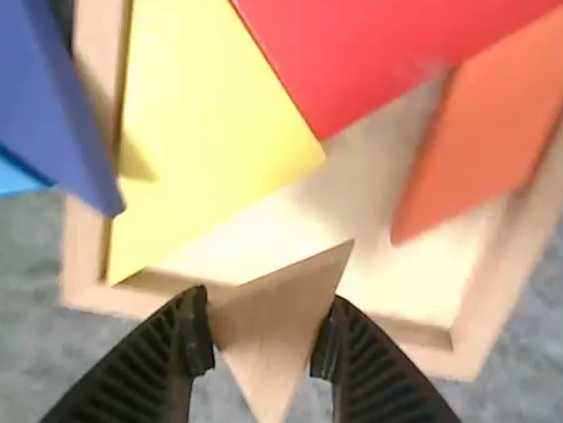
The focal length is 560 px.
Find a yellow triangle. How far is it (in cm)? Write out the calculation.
Location: (199, 136)
Edge pixels: (124, 102), (302, 119)
Size in pixels = √((302 − 124)² + (119 − 102)²) = 179 px
Physical size ≈ 4.3 cm
Distance = focal length × physical size ÷ size in pixels = 560 × 4.3 ÷ 179 = 13.5 cm
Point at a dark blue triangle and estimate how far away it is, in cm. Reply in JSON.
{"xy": [25, 74], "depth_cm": 12.9}
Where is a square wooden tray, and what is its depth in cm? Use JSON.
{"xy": [536, 237], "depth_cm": 14.7}
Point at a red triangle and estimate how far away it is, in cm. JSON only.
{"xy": [380, 11], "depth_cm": 12.3}
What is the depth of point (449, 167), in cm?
13.8
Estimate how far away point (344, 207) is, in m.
0.152
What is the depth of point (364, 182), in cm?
14.8
